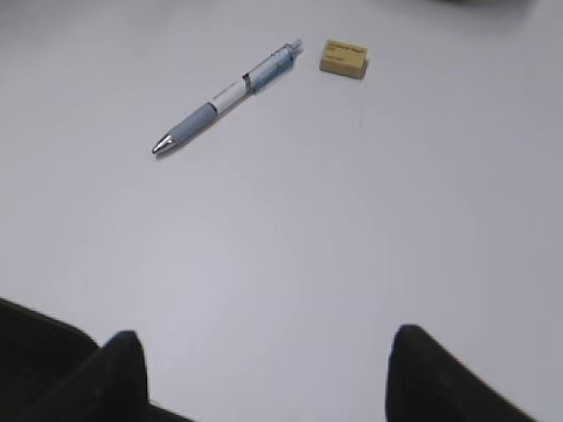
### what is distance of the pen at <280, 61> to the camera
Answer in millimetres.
I'd estimate 426 millimetres.

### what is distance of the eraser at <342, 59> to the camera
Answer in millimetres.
I'd estimate 425 millimetres.

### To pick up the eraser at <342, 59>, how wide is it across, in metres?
Looks like 0.023 metres.

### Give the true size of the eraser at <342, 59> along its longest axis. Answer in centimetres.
3.3 centimetres end to end.

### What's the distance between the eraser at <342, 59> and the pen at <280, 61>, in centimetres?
It's about 4.6 centimetres.

